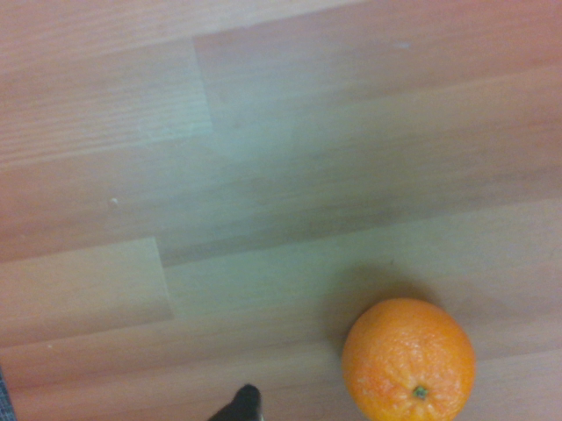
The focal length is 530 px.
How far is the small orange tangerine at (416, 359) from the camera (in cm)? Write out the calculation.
Physical span ≈ 5.1 cm
Edge pixels: (342, 359), (475, 359)
Apparent span = 475 − 342 = 133 px
Distance from the camera = focal length × physical span ÷ apparent span = 530 × 5.1 ÷ 133 = 20.3 cm
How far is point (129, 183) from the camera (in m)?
0.232
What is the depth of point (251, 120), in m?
0.225
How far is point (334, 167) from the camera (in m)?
0.226
